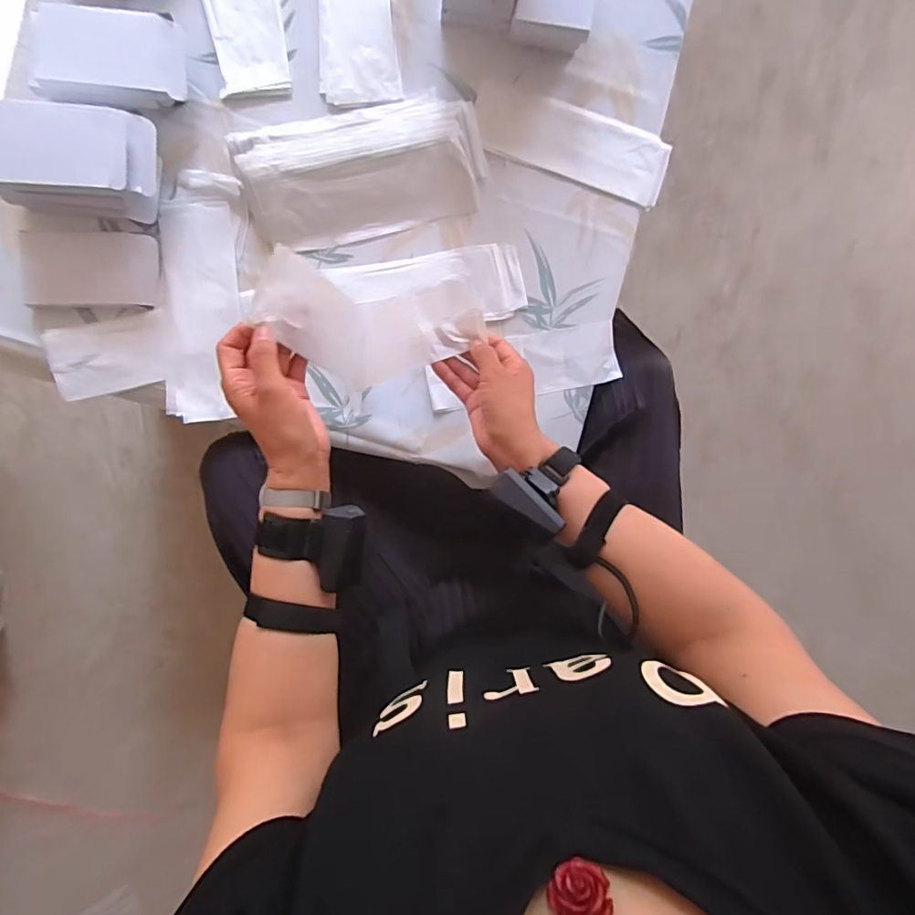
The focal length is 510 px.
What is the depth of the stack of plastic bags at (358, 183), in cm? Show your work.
Opposite edges: (245, 198), (484, 151)
Real size ≈ 29.4 cm
Size in pixels = √((484 - 245)² + (198 - 151)²) = 244 px
Distance = focal length · real size / size in pixels = 510 · 29.4 / 244 = 61.5 cm
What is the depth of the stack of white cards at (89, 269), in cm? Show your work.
Opposite edges: (22, 268), (160, 271)
Real size ≈ 16.8 cm
Size in pixels = √((160 - 22)² + (271 - 268)²) = 138 px
Distance = focal length · real size / size in pixels = 510 · 16.8 / 138 = 62.1 cm
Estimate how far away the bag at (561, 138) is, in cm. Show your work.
Opposite edges: (475, 105), (665, 174)
Real size ≈ 25.8 cm
Size in pixels = √((665 - 475)² + (174 - 105)²) = 202 px
Distance = focal length · real size / size in pixels = 510 · 25.8 / 202 = 65.1 cm
